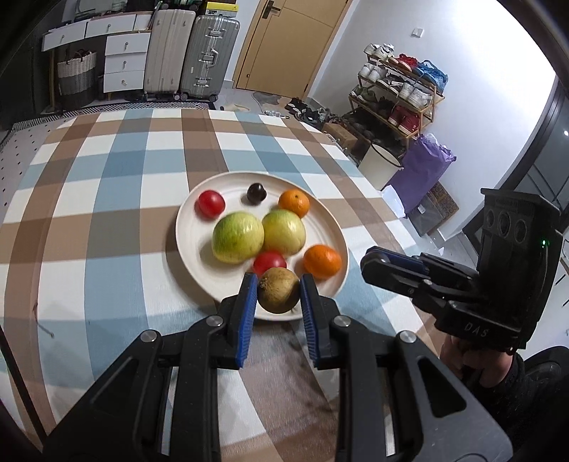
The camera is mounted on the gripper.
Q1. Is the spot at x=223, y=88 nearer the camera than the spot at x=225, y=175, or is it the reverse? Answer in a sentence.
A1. That's the spot at x=225, y=175.

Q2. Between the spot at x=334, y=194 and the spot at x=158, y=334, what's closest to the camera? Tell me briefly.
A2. The spot at x=158, y=334.

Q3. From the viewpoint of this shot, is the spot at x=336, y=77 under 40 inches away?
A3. No.

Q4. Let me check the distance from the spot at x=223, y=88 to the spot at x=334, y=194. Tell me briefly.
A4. ~80.7 inches

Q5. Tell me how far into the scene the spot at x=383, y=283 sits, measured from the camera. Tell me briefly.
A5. 5.5 inches, roughly.

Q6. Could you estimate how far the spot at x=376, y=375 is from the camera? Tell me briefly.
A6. Looks like 1.9 inches.

